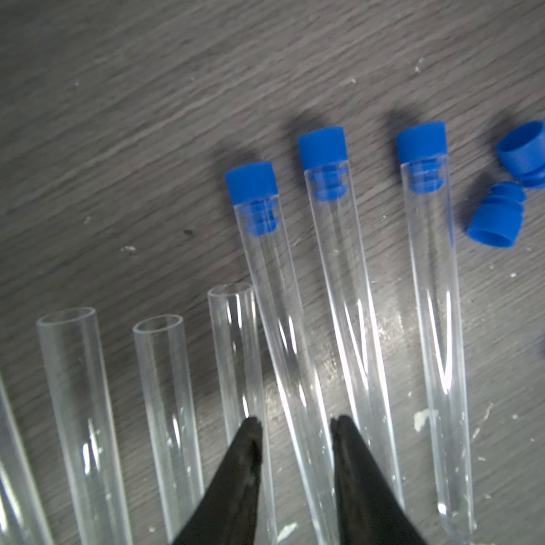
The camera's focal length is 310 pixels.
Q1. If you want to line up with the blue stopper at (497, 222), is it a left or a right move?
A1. right

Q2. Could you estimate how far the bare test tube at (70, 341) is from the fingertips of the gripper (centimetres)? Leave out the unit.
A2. 7.7

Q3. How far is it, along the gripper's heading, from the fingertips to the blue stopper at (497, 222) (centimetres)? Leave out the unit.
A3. 3.9

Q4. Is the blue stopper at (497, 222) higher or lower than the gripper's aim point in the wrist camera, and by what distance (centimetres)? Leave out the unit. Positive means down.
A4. -5.3

